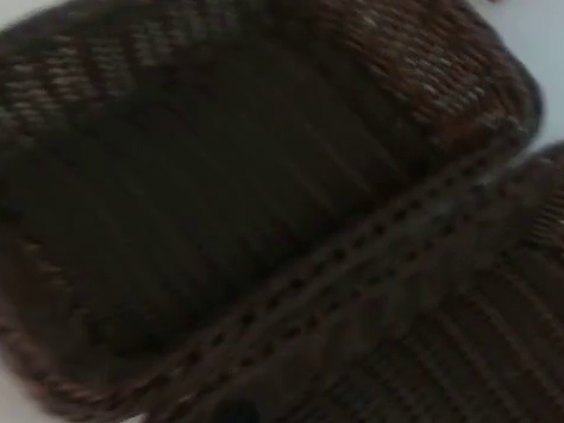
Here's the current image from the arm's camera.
From the viewpoint of this photo, the spot at pixel (373,118) is 0.433 m away.
From the look of it, the spot at pixel (43,421) is 0.346 m from the camera.
The distance between the lens and the spot at pixel (446,67) is 0.418 m.
The image puts the spot at pixel (68,99) at a depth of 0.391 m.
The camera sees the spot at pixel (481,245) at a depth of 0.381 m.
The camera is separated from the spot at pixel (401,112) by 0.438 m.
Measured in 3D, the distance from the spot at pixel (68,99) to the spot at pixel (401,112) is 0.190 m.
The z-distance from the camera to the spot at pixel (171,290) is 0.367 m.
